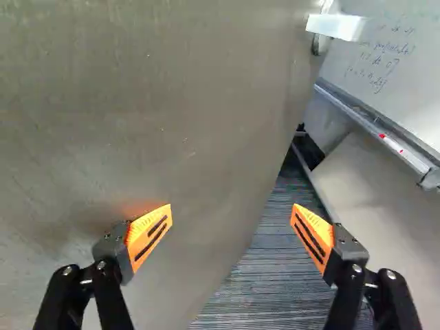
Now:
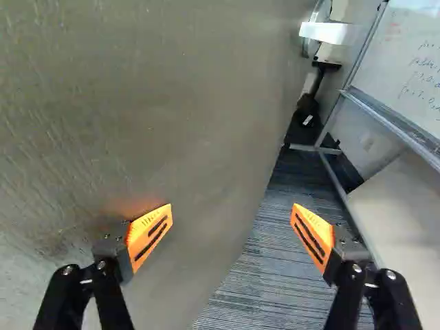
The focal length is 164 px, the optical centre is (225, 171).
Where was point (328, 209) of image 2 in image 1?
[297, 186]
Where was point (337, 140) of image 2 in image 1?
[303, 123]
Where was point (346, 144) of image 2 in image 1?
[310, 126]
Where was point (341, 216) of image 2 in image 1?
[307, 191]
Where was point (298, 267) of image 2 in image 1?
[270, 240]
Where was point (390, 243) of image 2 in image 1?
[348, 208]
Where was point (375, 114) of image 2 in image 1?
[327, 94]
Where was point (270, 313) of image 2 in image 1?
[247, 283]
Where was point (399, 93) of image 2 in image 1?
[344, 73]
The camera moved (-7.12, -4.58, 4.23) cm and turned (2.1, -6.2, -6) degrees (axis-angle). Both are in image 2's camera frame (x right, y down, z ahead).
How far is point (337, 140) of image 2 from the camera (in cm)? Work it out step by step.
Same point in image 1: (303, 123)
Lens distortion: small
With the camera's turn undone = (303, 123) rotated by (-2.1, 6.2, 6) degrees = (330, 136)
Shift in x = 330 − 337 = -7 px, too small to triangulate
Depth by eye ≈ 184.7 cm
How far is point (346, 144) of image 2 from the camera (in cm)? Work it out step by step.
Same point in image 1: (310, 126)
Lens distortion: small
With the camera's turn undone = (310, 126) rotated by (-2.1, 6.2, 6) degrees = (337, 140)
Shift in x = 337 − 346 = -9 px, too small to triangulate
Depth by eye ≈ 167.2 cm
